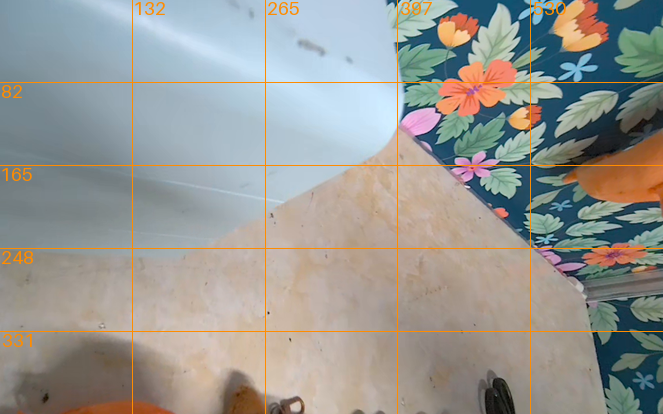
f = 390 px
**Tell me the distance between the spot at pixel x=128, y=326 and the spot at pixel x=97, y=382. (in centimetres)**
3.0 cm.

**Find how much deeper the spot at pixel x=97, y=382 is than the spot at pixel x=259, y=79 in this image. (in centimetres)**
8.6 cm.

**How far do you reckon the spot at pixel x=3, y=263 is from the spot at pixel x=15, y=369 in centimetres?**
4.7 cm.

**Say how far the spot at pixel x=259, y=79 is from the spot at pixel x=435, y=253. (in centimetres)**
41.3 cm.

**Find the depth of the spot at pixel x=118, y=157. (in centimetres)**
9.9 cm.

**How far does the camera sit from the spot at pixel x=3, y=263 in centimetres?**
16.0 cm.

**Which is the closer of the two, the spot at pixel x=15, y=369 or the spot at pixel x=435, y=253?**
The spot at pixel x=15, y=369.

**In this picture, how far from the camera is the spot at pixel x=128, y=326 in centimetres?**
19.3 cm.

